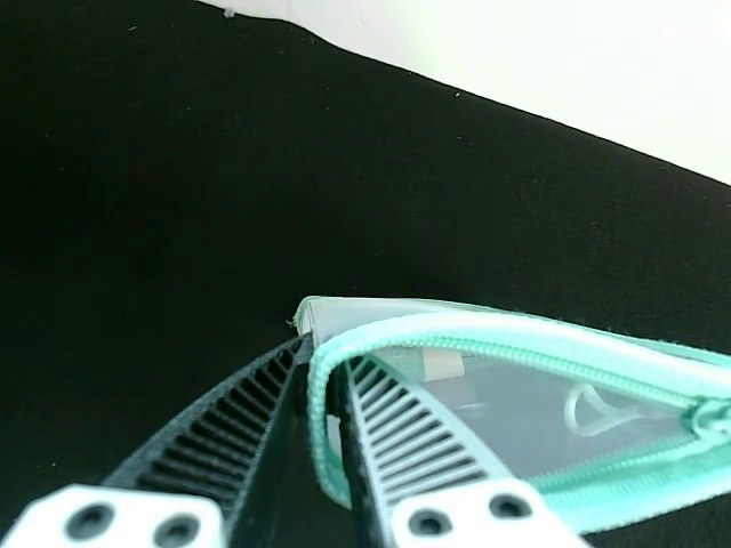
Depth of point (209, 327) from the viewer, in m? 0.275 m from the camera.
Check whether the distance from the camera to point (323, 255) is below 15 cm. no
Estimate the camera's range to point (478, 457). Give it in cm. Roughly 9.3 cm from the viewpoint.
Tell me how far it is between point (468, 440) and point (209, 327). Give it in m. I'd say 0.202 m.
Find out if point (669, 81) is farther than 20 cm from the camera yes
